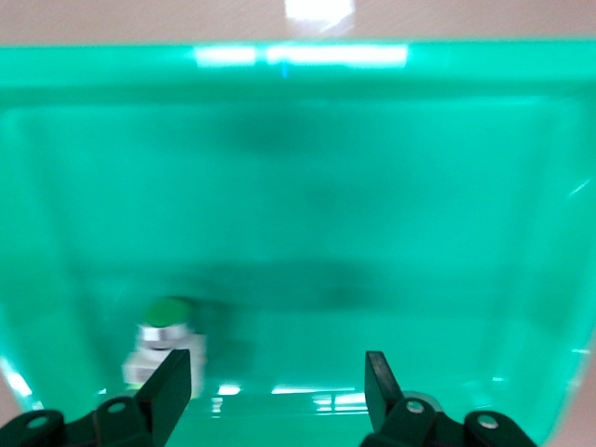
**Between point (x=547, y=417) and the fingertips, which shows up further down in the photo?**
point (x=547, y=417)

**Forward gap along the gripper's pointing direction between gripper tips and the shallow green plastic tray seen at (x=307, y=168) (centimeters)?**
3.1 centimeters

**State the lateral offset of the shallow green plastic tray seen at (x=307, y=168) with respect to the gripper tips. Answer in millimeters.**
right 14 millimeters

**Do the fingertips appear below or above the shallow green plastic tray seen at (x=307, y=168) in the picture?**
below

